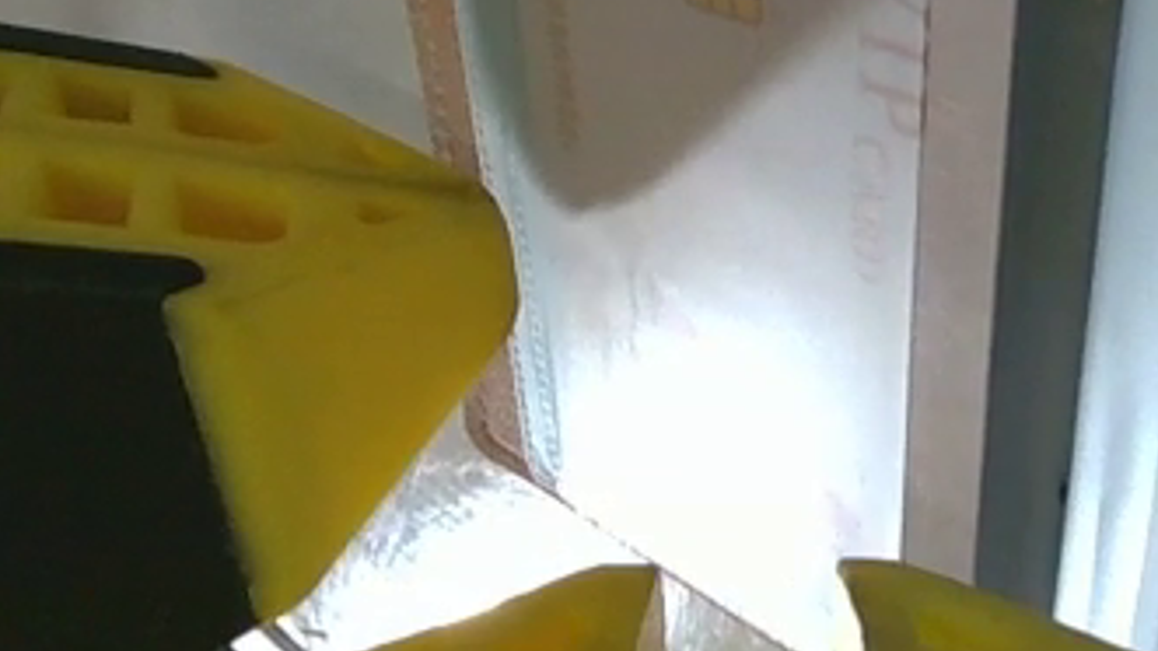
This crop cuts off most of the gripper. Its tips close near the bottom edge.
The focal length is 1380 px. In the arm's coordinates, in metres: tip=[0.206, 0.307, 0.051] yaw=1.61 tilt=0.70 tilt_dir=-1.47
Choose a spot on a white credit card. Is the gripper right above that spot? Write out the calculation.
White credit card: at (757, 78)
Going straight down, the gripper lands at: (981, 417)
Error right in the picture ≈ -0.023 m
Error up in the picture ≈ 0.024 m
Picture right, in the arm's axes = (cos(yaw), sin(yaw)) = (cos(1.61), sin(1.61)) = (-0.039, 0.999)
Picture up, in the arm's axes = (-sin(yaw), cos(yaw)) = (-0.999, -0.039)
Move = error right · picture right + error up · picture up = -0.023 · (-0.039, 0.999) + 0.024 · (-0.999, -0.039) = (-0.023, -0.024) m
Target = tip + move = (0.206, 0.307) + (-0.023, -0.024) = (0.183, 0.283) m
Length of the move = √((-0.023)² + (-0.024)²) = 0.033 m
Lined up (within 0.02 m)? 0.033 ≥ 0.02, so no
